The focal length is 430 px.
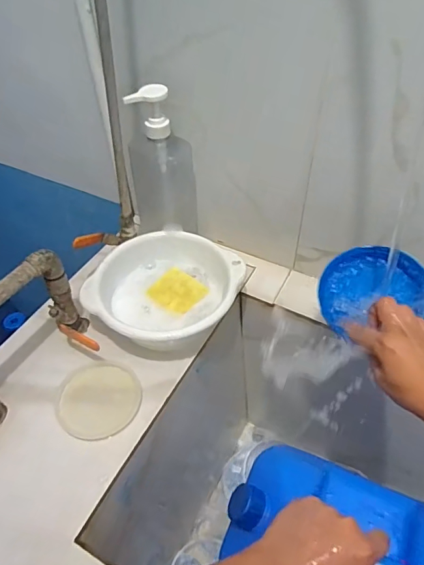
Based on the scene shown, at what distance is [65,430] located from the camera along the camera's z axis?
563mm

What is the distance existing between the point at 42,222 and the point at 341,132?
1.169 metres

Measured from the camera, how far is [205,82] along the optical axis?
1.975 ft

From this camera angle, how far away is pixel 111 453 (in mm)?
541

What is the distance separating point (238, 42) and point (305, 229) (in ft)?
0.914

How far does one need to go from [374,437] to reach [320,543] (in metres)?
0.559

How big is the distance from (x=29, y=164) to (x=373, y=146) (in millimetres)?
945

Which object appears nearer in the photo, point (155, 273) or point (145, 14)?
point (145, 14)

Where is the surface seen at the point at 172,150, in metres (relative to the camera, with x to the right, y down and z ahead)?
(-0.059, -0.196, 0.646)

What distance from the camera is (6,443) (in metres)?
0.558

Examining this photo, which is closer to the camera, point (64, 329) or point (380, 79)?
point (380, 79)

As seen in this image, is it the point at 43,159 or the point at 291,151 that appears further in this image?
the point at 43,159

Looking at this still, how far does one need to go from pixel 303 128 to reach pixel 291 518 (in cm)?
45.4

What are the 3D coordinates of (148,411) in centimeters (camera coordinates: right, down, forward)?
(-8.4, 17.1, 57.5)

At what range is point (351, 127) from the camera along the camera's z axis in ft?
1.762

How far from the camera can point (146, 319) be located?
0.637 m

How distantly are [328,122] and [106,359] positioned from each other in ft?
1.447

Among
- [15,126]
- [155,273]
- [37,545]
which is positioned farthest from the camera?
[15,126]

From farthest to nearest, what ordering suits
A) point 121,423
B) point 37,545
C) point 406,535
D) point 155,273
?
point 155,273, point 121,423, point 37,545, point 406,535

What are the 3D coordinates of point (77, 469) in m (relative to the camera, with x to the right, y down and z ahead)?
(-0.165, 0.229, 0.533)

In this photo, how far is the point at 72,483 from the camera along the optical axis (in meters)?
0.524

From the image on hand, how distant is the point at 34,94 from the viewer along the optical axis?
1034mm

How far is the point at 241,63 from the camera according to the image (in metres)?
0.564
